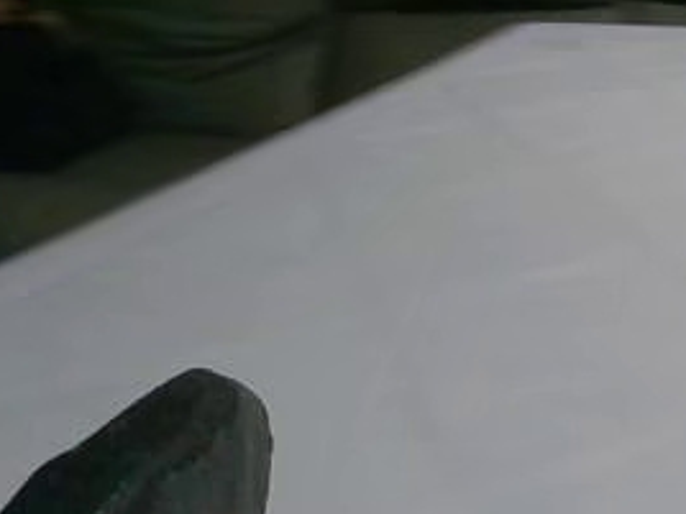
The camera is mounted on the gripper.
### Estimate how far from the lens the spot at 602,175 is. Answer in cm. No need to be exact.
about 48 centimeters

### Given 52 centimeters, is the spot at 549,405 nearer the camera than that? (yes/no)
yes

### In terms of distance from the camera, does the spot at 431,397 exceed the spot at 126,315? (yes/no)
no

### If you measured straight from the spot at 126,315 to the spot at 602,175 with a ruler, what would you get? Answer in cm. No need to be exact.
about 23 centimeters

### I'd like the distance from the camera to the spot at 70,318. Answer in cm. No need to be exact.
about 38 centimeters

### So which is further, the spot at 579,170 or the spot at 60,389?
the spot at 579,170

